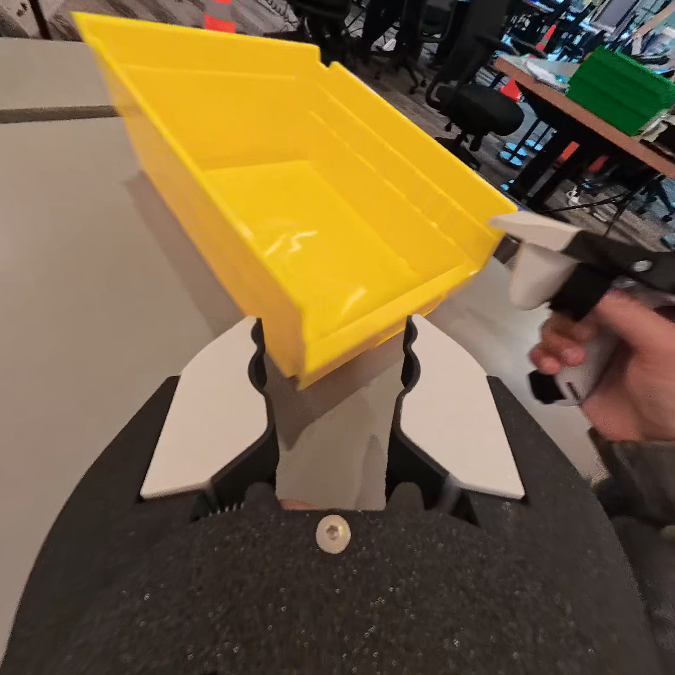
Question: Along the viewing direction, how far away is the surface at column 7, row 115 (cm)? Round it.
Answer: 27 cm

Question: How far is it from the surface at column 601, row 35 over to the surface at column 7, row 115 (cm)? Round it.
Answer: 318 cm

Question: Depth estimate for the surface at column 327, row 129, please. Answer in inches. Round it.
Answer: 13 in

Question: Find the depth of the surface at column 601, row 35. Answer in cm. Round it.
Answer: 188 cm

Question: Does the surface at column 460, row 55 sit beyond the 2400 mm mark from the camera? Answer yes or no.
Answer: No

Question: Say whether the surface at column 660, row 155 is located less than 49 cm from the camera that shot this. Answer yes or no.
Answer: No

